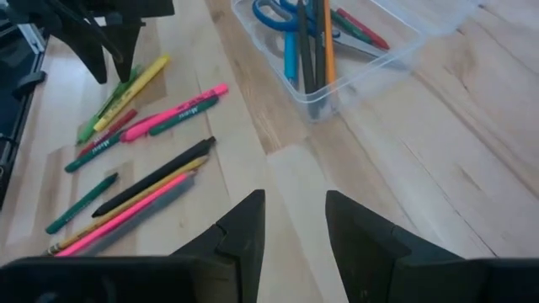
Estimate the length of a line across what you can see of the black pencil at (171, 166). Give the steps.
Actual span ≈ 14.2 cm
Opposite edges: (92, 214), (214, 141)
Span in the image = √((214 − 92)² + (214 − 141)²) = 142 px
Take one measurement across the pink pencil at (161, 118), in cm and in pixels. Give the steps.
Actual span ≈ 13.6 cm
Opposite edges: (121, 139), (226, 85)
Span in the image = √((226 − 121)² + (139 − 85)²) = 118 px
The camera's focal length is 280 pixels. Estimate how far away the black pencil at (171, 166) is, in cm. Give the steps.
Depth = focal length × actual span ÷ span in the image = 280 × 14.2 ÷ 142 = 28.0 cm
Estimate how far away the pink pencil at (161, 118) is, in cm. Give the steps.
Depth = focal length × actual span ÷ span in the image = 280 × 13.6 ÷ 118 = 32.3 cm
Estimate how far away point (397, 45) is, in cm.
27.8
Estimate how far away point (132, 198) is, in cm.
27.0
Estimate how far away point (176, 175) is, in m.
0.269
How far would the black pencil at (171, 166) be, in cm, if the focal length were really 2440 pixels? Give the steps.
Depth = focal length × actual span ÷ span in the image = 2440 × 14.2 ÷ 142 = 244.0 cm
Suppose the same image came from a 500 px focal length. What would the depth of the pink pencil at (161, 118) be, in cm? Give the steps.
Depth = focal length × actual span ÷ span in the image = 500 × 13.6 ÷ 118 = 57.6 cm
